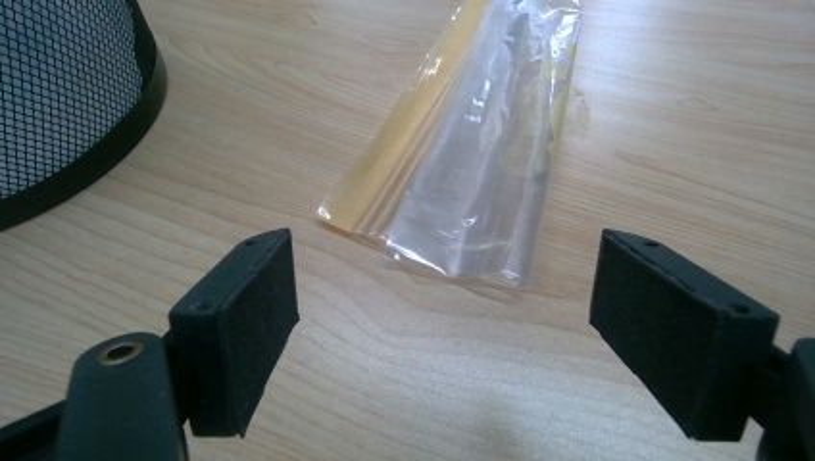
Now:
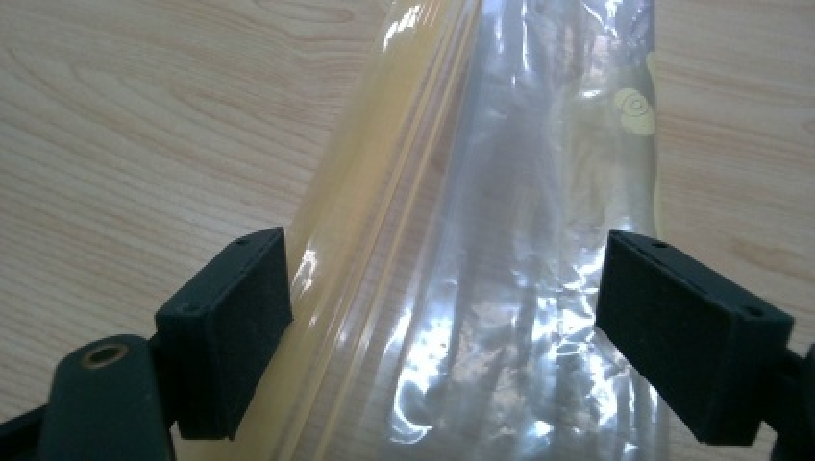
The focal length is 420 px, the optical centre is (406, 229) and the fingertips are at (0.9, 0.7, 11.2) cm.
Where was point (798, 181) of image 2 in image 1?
[664, 127]
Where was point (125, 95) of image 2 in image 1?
[301, 75]
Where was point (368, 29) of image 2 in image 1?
[423, 50]
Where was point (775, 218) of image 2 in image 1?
[646, 142]
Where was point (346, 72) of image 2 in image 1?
[411, 69]
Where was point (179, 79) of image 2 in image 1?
[326, 70]
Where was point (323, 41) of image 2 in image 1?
[400, 55]
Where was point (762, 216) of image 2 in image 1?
[637, 141]
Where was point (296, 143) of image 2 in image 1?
[384, 98]
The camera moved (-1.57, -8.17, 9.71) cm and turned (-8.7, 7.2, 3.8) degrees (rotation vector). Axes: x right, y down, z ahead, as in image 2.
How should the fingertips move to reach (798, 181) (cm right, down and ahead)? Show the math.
In image 1: (664, 127)
Lens distortion: small
Corrected for the turn = (664, 127) rotated by (8.7, -7.2, -3.8) degrees = (598, 50)
Shift in x = 598 − 798 = -200 px
Pixels from centre = 598 − 406 = 192 px
Depth = (focal length × move right − pixels from centre × move ahead) ÷ shift = (420 × (-1.57) − 192 × 9.71) ÷ (-200) = (-659.4 − 1864.32) ÷ (-200) = -2523.72 ÷ (-200) = 12.6 cm
Right of the camera ≈ 11.9 cm
Down from the camera ≈ -1.5 cm
Offset = (right, down, depth) − fingertips = (11.9, -1.5, 12.6) − (0.9, 0.7, 11.2) = (11.0, -2.2, 1.4) cm
Would the fingertips close on that exact spot? no
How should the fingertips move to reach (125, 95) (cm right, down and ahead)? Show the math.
In image 1: (301, 75)
Lens distortion: small
Corrected for the turn = (301, 75) rotated by (8.7, -7.2, -3.8) degrees = (219, -1)
Shift in y = -1 − 95 = -96 px
Pixels from centre = -1 − 229 = -230 px
Depth = (focal length × move down − pixels from centre × move ahead) ÷ shift = (420 × (-8.17) − (-230) × 9.71) ÷ (-96) = (-3431.4 − (-2233.3)) ÷ (-96) = -1198.1 ÷ (-96) = 12.5 cm
Right of the camera ≈ -8.5 cm
Down from the camera ≈ -4.1 cm
Offset = (right, down, depth) − fingertips = (-8.5, -4.1, 12.5) − (0.9, 0.7, 11.2) = (-9.4, -4.8, 1.3) cm
Would the fingertips close on that exact spot? no
